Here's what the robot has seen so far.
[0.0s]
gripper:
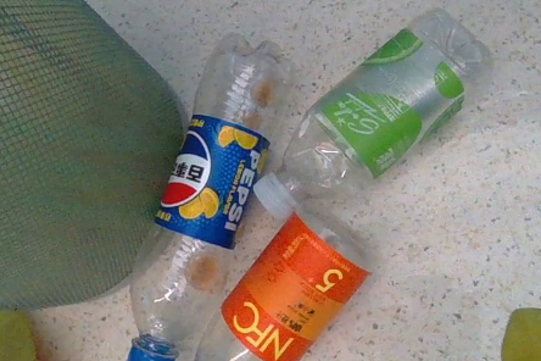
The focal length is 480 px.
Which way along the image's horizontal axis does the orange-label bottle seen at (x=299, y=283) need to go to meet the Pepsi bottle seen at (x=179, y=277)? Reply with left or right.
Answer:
Left.
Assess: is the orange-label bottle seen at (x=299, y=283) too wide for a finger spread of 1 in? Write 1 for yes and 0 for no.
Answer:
1
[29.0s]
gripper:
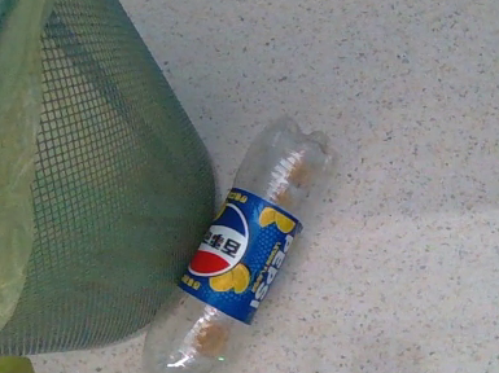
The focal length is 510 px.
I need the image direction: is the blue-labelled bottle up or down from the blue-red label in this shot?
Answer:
Down.
